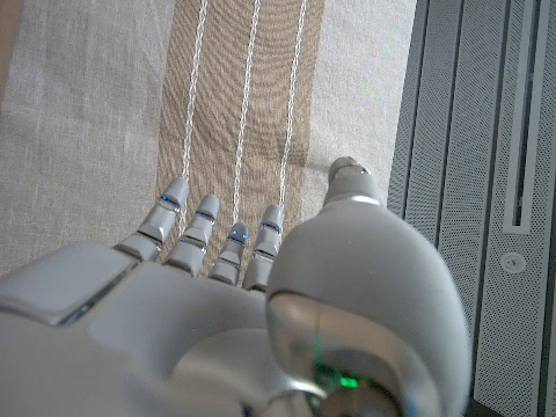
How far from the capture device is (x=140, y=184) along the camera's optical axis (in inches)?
18.11

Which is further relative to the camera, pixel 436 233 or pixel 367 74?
pixel 436 233

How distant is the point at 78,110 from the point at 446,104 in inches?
59.48

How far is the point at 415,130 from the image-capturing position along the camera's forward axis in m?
1.445

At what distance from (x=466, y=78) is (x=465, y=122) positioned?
7.78 inches

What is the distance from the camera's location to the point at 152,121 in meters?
0.472

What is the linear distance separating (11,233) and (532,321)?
1.502m

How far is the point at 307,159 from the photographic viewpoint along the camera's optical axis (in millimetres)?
610

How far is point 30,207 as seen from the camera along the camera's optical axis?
0.386 m

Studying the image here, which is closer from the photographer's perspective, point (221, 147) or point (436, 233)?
point (221, 147)

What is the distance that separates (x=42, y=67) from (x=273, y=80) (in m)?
0.421

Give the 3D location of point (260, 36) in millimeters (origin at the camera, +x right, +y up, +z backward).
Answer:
(-42, 341, -565)

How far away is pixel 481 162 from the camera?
47.17 inches

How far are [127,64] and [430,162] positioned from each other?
53.68 inches

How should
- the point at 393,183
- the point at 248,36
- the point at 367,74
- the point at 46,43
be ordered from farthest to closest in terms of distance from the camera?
the point at 393,183 → the point at 367,74 → the point at 248,36 → the point at 46,43

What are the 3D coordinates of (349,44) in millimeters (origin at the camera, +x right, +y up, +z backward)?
(172, 374, -669)

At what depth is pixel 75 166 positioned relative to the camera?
16.39 inches

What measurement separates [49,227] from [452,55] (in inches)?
67.74

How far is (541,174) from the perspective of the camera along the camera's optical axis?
1048 mm

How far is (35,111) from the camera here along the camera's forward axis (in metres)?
0.395

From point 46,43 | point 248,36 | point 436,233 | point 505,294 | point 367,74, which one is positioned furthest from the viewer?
point 436,233

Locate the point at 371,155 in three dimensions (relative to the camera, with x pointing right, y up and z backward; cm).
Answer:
(23.7, 12.5, -69.8)
